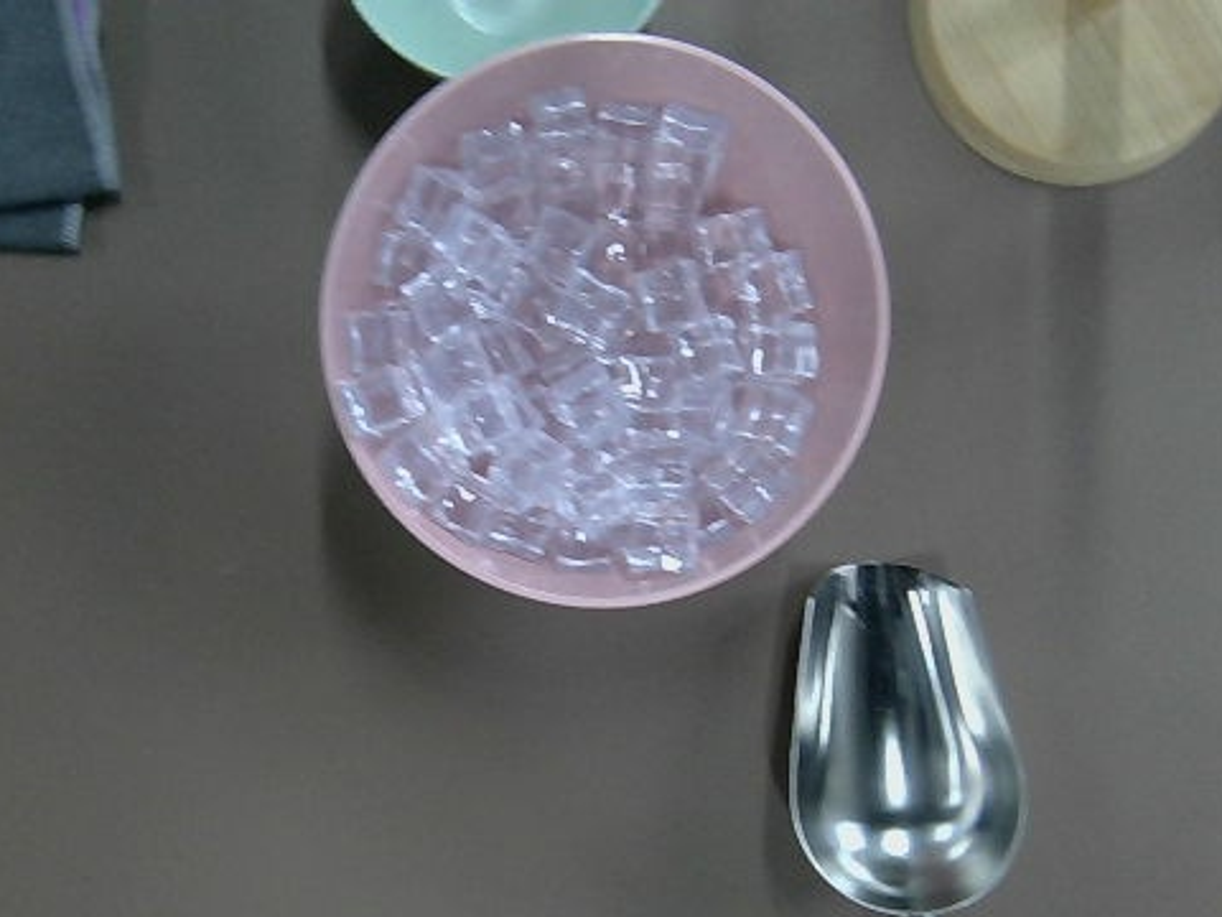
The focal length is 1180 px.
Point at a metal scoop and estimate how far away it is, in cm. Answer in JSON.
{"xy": [905, 765], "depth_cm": 49.4}
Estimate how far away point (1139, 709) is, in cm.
52.9
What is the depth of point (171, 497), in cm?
50.0
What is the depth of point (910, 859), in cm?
49.0
